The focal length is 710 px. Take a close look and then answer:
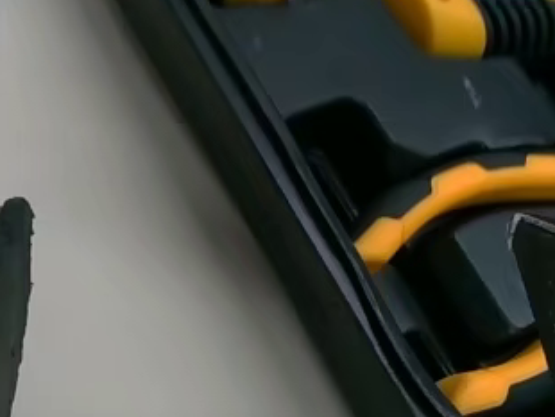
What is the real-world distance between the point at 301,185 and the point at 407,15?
0.07 metres

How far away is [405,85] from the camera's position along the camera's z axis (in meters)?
0.17

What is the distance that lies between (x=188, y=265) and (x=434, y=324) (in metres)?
0.05

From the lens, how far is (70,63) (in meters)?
0.16

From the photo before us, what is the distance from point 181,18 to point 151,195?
0.04 meters

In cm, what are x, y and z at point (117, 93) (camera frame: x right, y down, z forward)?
(-3.7, -2.6, 16.0)

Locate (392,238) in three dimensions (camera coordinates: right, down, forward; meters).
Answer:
(0.023, 0.006, 0.146)

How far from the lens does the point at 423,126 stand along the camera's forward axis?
0.538ft

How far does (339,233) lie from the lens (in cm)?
13.7

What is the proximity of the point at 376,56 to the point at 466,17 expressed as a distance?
0.100 ft

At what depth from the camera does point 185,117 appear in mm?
162

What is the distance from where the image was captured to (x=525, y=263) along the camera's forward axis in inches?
3.90

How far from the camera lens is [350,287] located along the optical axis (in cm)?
13.3

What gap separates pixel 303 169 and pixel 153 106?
4.3 centimetres

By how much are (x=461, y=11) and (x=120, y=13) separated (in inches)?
3.38

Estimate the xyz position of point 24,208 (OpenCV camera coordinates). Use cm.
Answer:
(-3.5, 0.0, 9.6)

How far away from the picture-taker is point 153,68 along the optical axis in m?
0.17

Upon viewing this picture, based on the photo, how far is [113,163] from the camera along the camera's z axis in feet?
0.50
